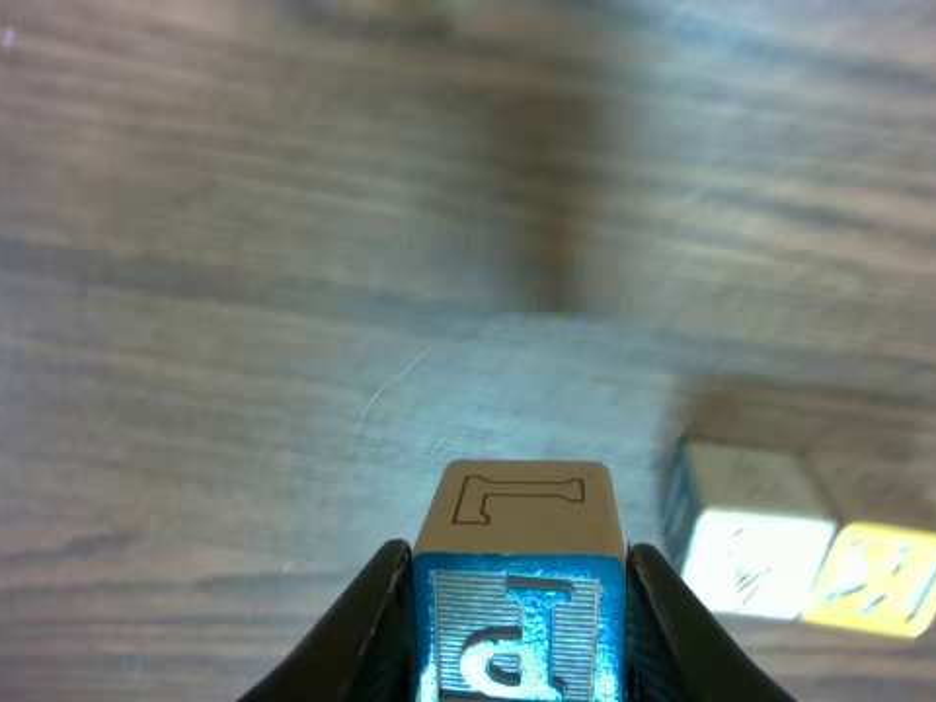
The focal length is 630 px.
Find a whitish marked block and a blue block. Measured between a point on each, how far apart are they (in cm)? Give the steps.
Whitish marked block: at (747, 517), depth ≈ 14.1 cm
Blue block: at (517, 613), depth ≈ 8.4 cm
Difference in the image plane ≈ 5.1 cm
Depth difference = 14.1 − 8.4 = 5.7 cm
Distance = √(difference in the image plane² + depth difference²) = √(5.1² + 5.7²) = 7.6 cm
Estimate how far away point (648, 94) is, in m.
0.13
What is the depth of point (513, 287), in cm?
15.4
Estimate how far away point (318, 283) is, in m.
0.16
